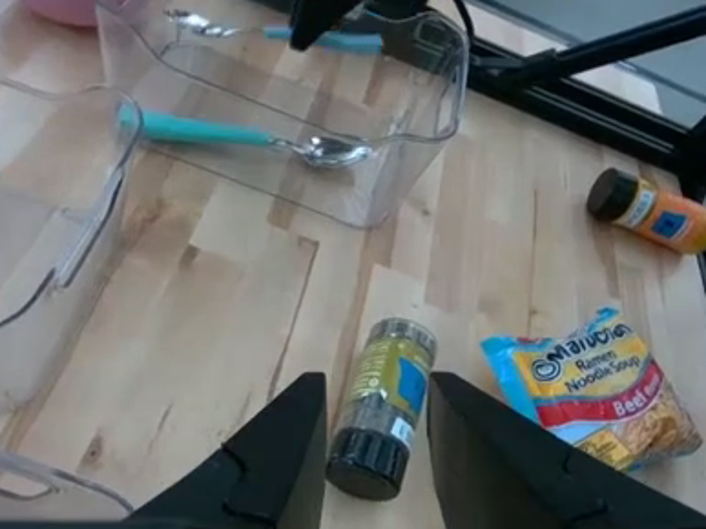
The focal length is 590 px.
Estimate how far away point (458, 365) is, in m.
0.419
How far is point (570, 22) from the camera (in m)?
2.778
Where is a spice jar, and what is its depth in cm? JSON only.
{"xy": [382, 413], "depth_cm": 32.8}
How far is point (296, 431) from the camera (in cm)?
8.0
